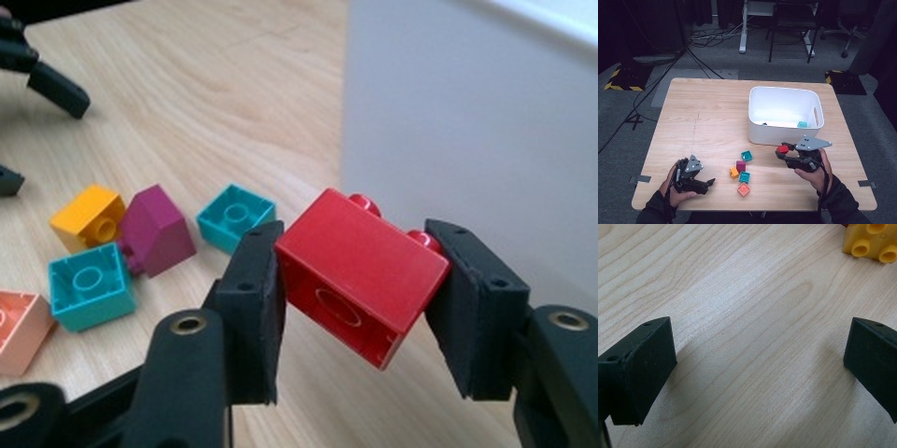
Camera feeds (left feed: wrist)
Q1. What's farther from the viewpoint: the yellow block @ [88, 217] or the spot at [21, 200]?
A1. the spot at [21, 200]

Q2. What's the distance between the spot at [21, 200] and the white bin @ [531, 176] in centimetres? Round it.
A2. ~28 cm

Q3. The white bin @ [531, 176] is how far from the camera in centimetres? Round it.
A3. ~12 cm

Q4. Could you tell me how far apart the purple block @ [157, 230] and the red block @ [359, 277] really are in centimetres? Round it.
A4. ~15 cm

Q5. How far away does the spot at [473, 348] sit from the point where this was shot in centimetres? Round it.
A5. ~7 cm

